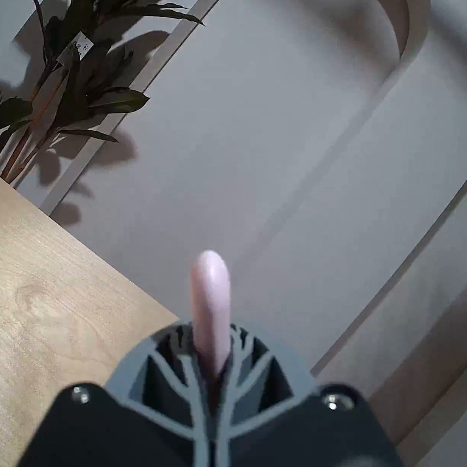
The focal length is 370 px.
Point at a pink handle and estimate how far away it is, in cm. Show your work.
Pixel: (210, 306)
Edge pixels: (191, 316), (231, 316)
Apparent span = 231 - 191 = 40 px
Physical span ~ 1.1 cm
Depth = focal length * physical span / apparent span = 370 * 1.1 / 40 = 10.2 cm
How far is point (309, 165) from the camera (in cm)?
173.1
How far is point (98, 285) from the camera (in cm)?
43.5
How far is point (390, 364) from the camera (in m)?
1.94
